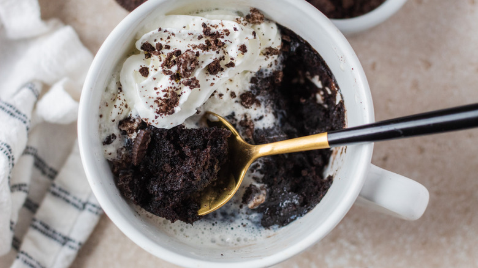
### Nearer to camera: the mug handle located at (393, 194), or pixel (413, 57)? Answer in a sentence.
Checking the mug handle located at (393, 194) against pixel (413, 57), the one with less depth is the mug handle located at (393, 194).

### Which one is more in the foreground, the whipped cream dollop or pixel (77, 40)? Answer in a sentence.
Of the whipped cream dollop and pixel (77, 40), the lower depth value goes to the whipped cream dollop.

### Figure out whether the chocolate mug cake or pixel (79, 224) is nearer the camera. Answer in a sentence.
In the comparison between pixel (79, 224) and the chocolate mug cake, the closer to the camera is the chocolate mug cake.

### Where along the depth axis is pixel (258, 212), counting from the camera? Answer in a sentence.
The z-distance from the camera to pixel (258, 212) is 228 mm.

